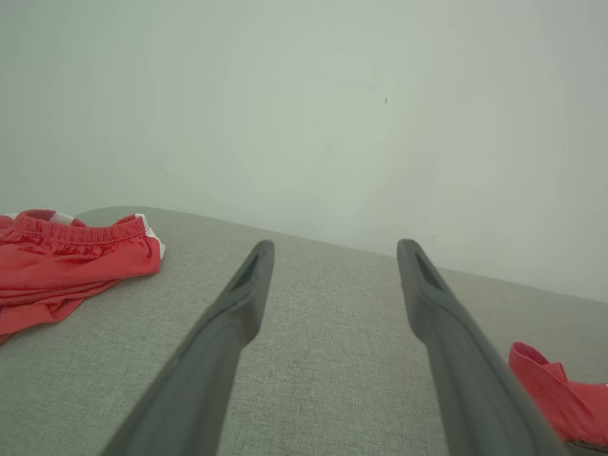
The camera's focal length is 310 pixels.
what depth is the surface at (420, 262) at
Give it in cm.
9.3
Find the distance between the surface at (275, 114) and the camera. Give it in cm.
59.5
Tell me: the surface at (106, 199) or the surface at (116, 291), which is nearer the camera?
surface at (116, 291)
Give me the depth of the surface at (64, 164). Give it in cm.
66.1
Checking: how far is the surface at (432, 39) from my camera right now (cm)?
53.4
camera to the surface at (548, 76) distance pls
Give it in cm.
53.6
